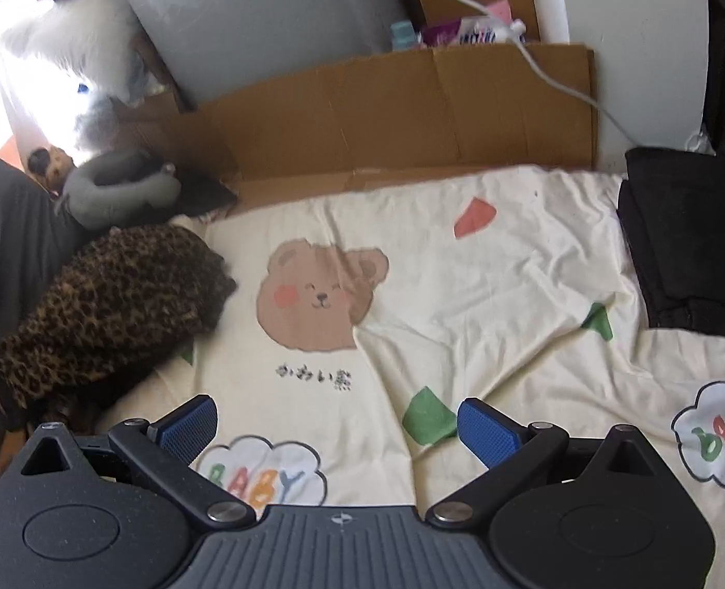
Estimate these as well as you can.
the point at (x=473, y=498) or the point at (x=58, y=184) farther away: The point at (x=58, y=184)
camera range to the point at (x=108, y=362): 47.1 centimeters
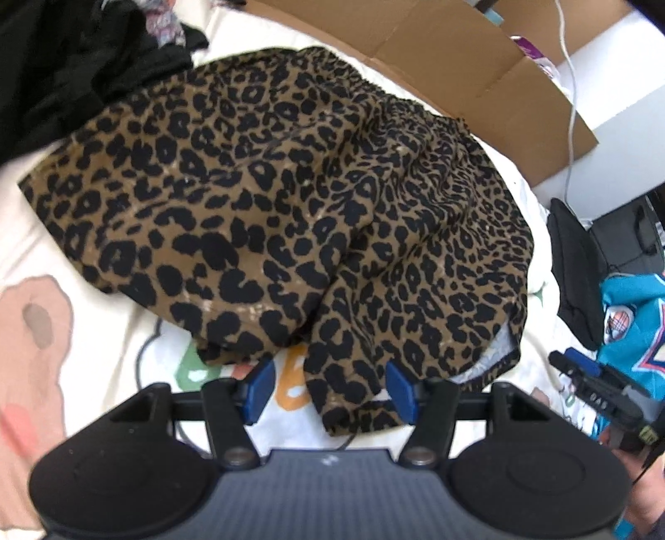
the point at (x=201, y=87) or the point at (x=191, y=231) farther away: The point at (x=201, y=87)
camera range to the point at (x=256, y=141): 24.7 centimeters
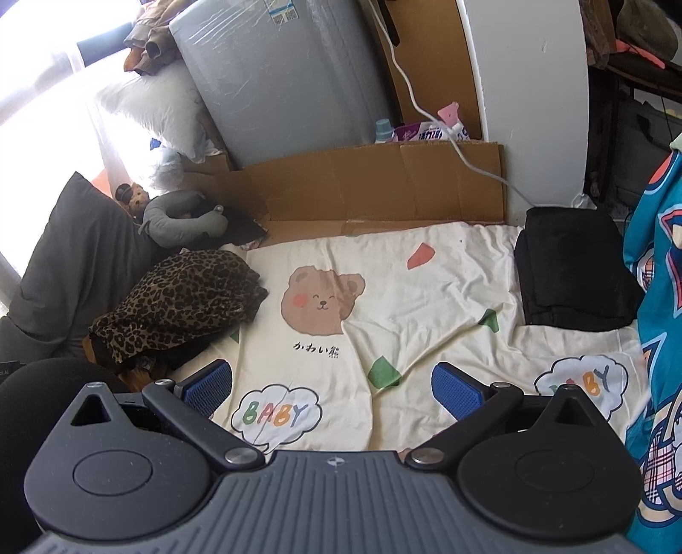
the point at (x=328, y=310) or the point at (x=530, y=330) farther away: The point at (x=328, y=310)
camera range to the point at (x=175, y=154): 85.5 centimeters
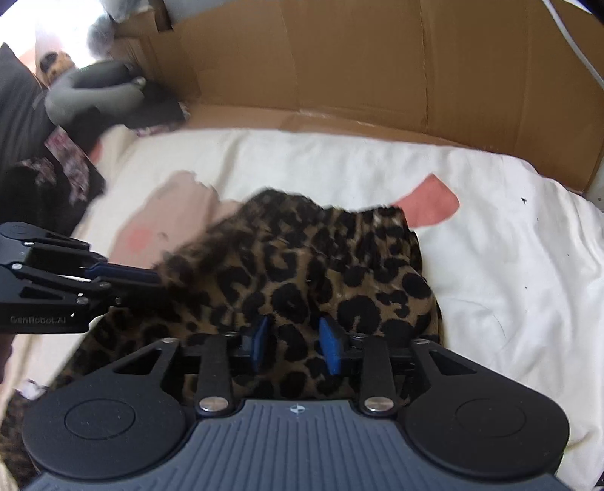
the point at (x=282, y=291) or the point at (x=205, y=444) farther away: The point at (x=282, y=291)
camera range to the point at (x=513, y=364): 13.0 centimeters
